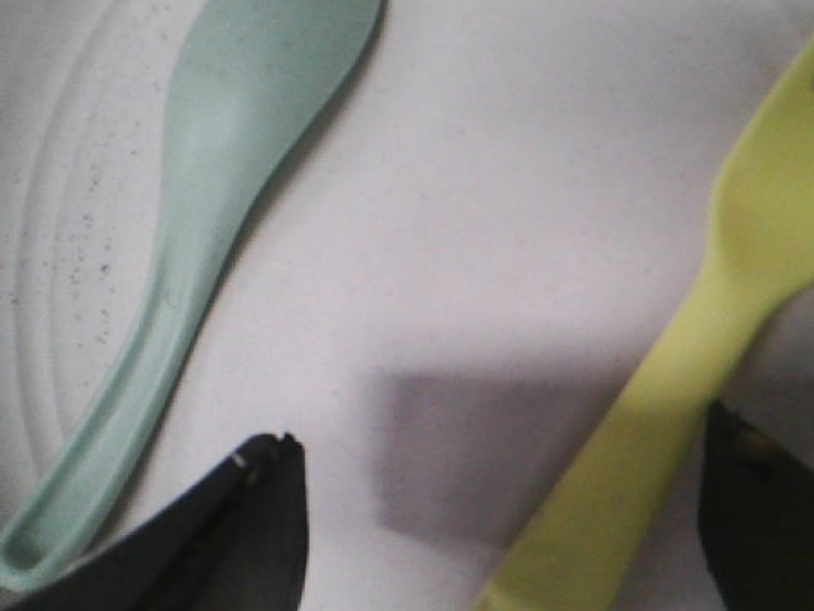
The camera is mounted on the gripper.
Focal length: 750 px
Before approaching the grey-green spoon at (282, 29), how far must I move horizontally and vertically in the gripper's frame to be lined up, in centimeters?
Left by 4.3 centimeters, up by 6.4 centimeters.
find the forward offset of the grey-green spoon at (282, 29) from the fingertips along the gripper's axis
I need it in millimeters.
58 millimeters.
